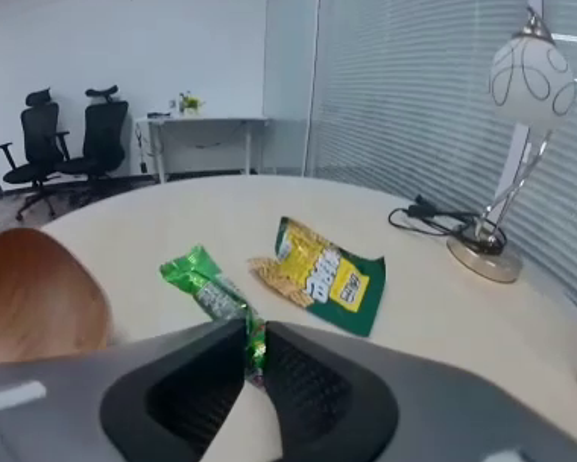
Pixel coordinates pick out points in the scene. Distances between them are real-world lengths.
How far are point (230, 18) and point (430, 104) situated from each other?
6.886 feet

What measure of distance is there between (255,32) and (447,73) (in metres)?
2.00

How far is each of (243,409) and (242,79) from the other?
2.38 meters

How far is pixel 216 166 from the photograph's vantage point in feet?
7.45

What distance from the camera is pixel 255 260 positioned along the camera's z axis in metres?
0.28

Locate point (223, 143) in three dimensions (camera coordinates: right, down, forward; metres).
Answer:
(-0.643, -0.885, 2.154)

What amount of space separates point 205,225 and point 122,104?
2.26 meters

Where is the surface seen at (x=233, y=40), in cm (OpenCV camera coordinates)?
(-47.1, -177.9, 168.9)

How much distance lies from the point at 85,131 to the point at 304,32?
2.17m

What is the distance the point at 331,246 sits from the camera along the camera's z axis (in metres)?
0.31

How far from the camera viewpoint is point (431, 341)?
225 millimetres

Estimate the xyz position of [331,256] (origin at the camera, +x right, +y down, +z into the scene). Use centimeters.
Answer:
(5.7, 3.3, 30.2)

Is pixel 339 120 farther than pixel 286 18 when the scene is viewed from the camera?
No

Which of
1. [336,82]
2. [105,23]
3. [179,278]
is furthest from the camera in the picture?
[105,23]

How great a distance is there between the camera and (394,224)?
44.0cm

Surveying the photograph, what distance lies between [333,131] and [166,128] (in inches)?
65.93

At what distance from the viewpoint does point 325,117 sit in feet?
3.67

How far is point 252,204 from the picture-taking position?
0.46m

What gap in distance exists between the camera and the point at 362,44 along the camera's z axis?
0.77 metres

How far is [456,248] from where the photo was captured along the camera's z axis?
370 mm

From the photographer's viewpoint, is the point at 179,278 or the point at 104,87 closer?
the point at 179,278

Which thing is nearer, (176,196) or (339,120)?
(176,196)

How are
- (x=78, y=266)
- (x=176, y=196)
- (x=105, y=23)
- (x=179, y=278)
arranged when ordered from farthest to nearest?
(x=105, y=23)
(x=176, y=196)
(x=78, y=266)
(x=179, y=278)
